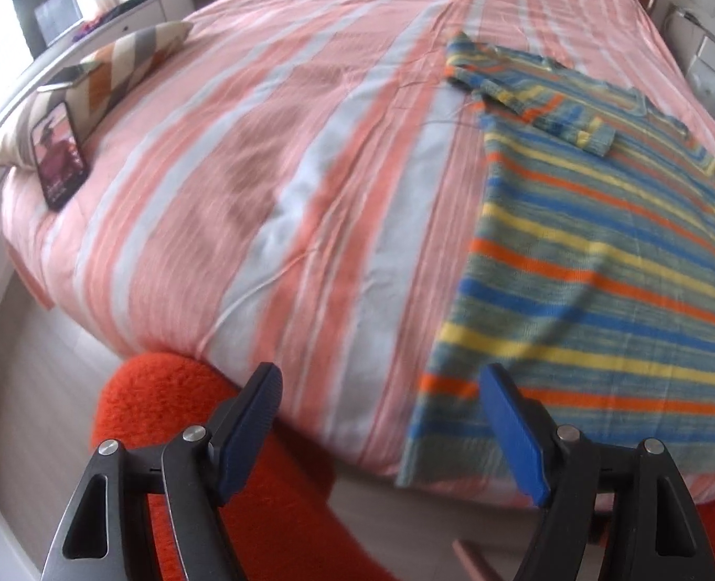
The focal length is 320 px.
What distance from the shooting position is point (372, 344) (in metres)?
0.17

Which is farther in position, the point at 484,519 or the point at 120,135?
the point at 484,519

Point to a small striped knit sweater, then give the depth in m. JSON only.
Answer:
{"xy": [607, 271], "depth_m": 0.169}

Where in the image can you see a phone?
[59,156]

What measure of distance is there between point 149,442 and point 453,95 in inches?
13.94

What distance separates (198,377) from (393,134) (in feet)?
0.72

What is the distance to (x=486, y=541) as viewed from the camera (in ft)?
1.62

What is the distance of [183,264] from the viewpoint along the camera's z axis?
0.19 metres

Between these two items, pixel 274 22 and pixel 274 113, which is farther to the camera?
pixel 274 22

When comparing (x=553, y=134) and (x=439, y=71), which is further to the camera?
(x=439, y=71)

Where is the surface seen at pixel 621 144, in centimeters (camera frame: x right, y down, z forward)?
(27.4, -15.2, 22.8)

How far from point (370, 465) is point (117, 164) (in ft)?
1.15

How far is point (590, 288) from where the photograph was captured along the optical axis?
0.544ft

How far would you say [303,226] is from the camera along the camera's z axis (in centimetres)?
20.0

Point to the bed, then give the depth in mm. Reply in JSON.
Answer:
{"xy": [298, 187], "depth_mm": 214}

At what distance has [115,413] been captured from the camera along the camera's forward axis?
136 mm

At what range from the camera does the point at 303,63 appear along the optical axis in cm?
30.2

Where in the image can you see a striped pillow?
[103,76]

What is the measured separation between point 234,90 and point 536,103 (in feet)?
1.04

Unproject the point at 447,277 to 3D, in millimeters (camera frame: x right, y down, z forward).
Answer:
(51, -7, 180)

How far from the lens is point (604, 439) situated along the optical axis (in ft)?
0.45
